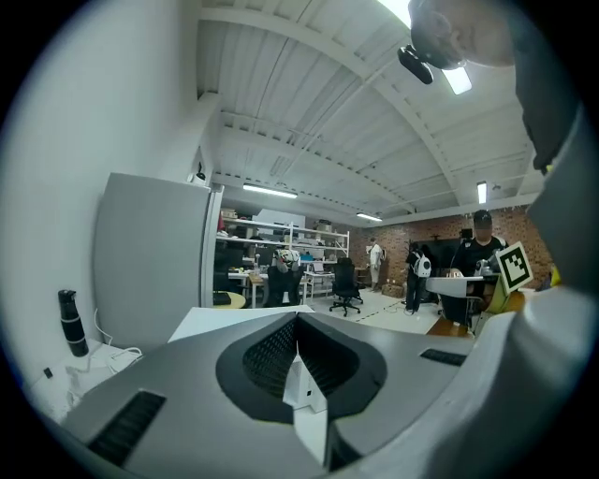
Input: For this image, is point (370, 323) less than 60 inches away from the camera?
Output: No
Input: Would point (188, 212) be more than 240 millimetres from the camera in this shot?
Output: Yes
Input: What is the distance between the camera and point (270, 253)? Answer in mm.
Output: 2798 millimetres
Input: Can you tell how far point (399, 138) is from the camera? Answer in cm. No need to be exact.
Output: 156 centimetres
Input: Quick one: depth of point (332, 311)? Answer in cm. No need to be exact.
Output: 281 centimetres
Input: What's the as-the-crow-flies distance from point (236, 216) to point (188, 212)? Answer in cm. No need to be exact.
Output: 268 centimetres
